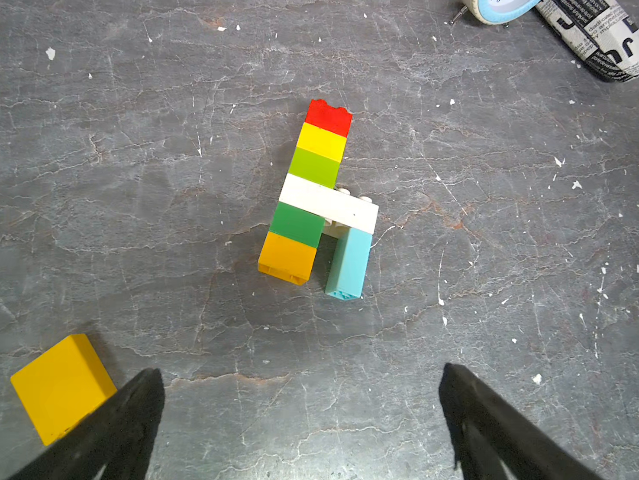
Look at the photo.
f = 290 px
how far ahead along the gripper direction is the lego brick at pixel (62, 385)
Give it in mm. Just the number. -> 38
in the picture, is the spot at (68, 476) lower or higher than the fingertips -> lower
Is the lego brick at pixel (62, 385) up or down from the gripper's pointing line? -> down
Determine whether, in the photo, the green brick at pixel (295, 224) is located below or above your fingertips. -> above
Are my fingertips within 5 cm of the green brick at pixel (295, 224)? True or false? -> false
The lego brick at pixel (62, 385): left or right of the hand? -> left
